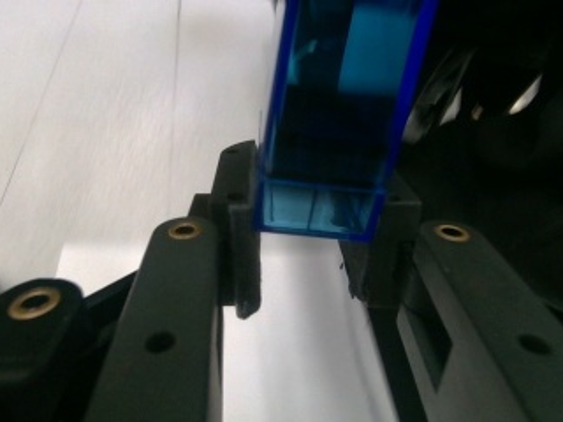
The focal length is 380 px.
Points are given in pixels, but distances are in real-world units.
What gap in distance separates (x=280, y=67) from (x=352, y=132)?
20 millimetres

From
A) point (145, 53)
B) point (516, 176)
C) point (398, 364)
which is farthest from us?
point (145, 53)

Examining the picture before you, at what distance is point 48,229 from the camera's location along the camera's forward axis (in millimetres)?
205

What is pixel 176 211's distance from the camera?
0.757 feet

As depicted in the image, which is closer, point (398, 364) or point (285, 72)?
point (285, 72)

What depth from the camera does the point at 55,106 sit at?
0.873 ft

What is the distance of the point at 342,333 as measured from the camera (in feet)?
0.669

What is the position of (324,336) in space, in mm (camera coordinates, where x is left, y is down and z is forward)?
(-22, 66, 200)

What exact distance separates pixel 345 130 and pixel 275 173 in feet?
0.058

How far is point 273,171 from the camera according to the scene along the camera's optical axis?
8.5 cm

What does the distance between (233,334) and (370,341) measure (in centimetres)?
7.3

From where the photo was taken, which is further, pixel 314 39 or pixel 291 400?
pixel 291 400

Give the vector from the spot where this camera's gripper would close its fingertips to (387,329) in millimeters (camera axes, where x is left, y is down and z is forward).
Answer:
(-62, 75, 121)

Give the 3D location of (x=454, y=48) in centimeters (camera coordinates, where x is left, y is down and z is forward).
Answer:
(-17.0, -16.0, 37.7)

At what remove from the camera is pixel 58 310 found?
0.059m

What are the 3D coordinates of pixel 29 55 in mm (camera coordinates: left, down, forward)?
(201, -124, 296)

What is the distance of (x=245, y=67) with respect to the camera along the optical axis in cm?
35.1

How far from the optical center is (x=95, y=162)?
241 millimetres

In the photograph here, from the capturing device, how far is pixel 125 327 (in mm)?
56

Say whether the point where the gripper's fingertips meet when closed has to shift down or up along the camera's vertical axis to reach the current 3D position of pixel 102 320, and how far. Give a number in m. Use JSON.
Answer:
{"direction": "down", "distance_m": 0.026}

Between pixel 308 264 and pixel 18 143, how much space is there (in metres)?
0.199

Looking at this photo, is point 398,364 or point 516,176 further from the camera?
point 516,176

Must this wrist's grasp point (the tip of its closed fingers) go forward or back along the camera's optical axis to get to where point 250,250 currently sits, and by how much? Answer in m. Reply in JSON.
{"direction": "back", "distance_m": 0.019}

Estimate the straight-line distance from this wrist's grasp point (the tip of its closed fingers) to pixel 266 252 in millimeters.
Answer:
123

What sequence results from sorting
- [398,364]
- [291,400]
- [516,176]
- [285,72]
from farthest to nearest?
[516,176]
[398,364]
[291,400]
[285,72]

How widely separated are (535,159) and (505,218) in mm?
49

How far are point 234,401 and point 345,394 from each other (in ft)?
0.175
